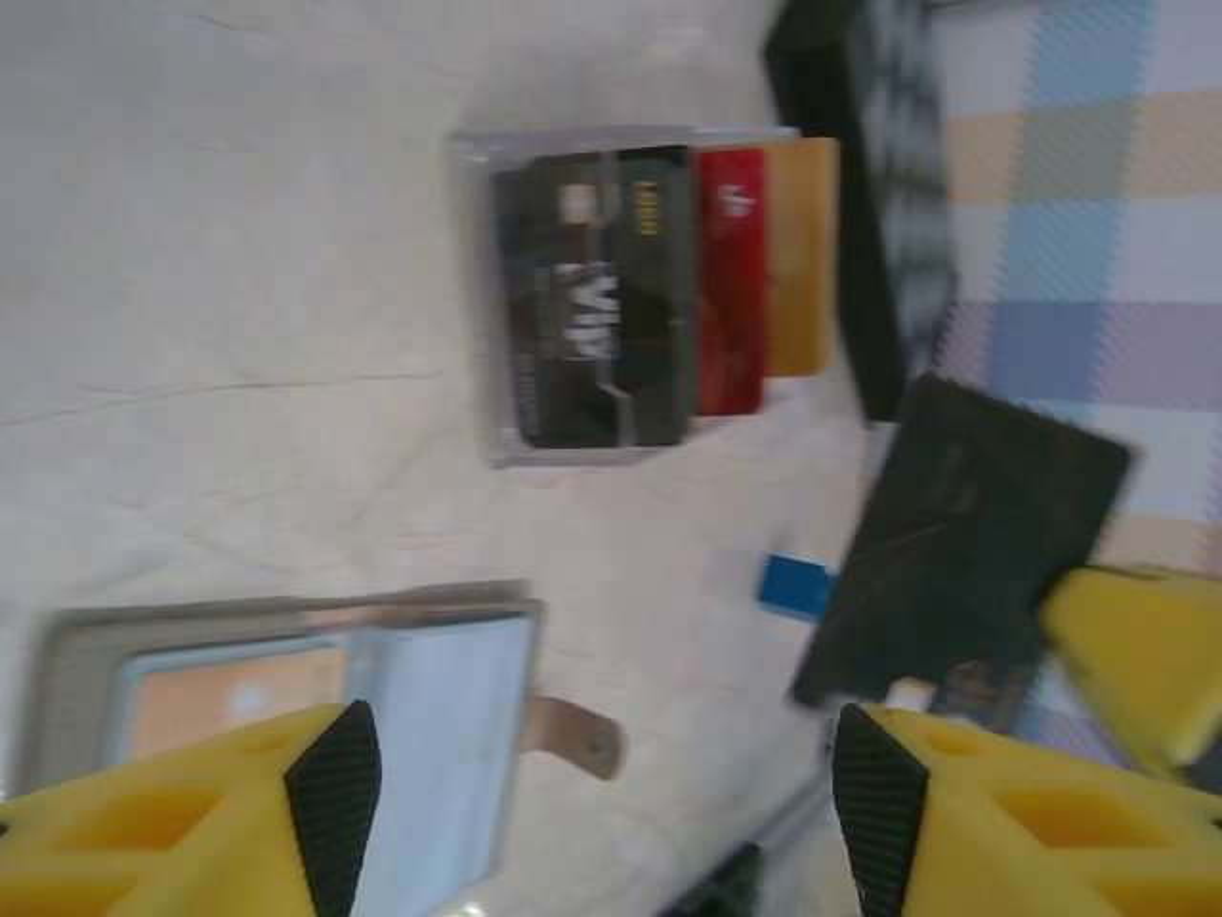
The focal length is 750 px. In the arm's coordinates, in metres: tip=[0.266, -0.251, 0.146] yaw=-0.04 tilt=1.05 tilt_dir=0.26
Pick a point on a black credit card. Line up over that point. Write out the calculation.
Black credit card: at (965, 545)
Spot straight below the gripper: (90, 572)
Gap right in the image ≈ 0.112 m
Gap up in the image ≈ -0.001 m
Image right, in the arm's axes = (cos(yaw), sin(yaw)) = (cos(-0.04), sin(-0.04)) = (0.999, -0.040)
Image up, in the arm's axes = (-sin(yaw), cos(yaw)) = (0.040, 0.999)
Move = gap right * image right + gap up * image up = 0.112 * (0.999, -0.040) + (-0.001) * (0.040, 0.999) = (0.112, -0.005) m
New position = tip + move = (0.266, -0.251) + (0.112, -0.005) = (0.378, -0.256) m
Distance to move = sqrt(0.112^2 + (-0.005)^2) = 0.112 m
Lined up to begin with (within 0.02 m)? 0.112 >= 0.02, so no
